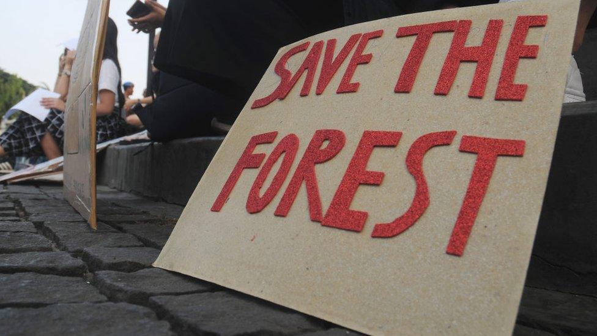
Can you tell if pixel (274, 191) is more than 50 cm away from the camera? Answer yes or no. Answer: Yes
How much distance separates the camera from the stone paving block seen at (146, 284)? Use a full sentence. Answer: The photo places the stone paving block seen at (146, 284) at a depth of 66.9 cm.
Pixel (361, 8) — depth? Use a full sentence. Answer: The distance from the camera to pixel (361, 8) is 90.0 cm.
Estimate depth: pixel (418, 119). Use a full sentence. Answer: The estimated depth of pixel (418, 119) from the camera is 64.0 cm.
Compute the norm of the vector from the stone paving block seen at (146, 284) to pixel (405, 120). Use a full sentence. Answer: The distance separating the stone paving block seen at (146, 284) and pixel (405, 120) is roughly 25.1 cm.
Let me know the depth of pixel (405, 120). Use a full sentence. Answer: From where the picture was taken, pixel (405, 120) is about 64.6 cm away.
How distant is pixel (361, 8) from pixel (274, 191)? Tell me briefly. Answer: Straight-line distance, pixel (274, 191) to pixel (361, 8): 31.0 cm.
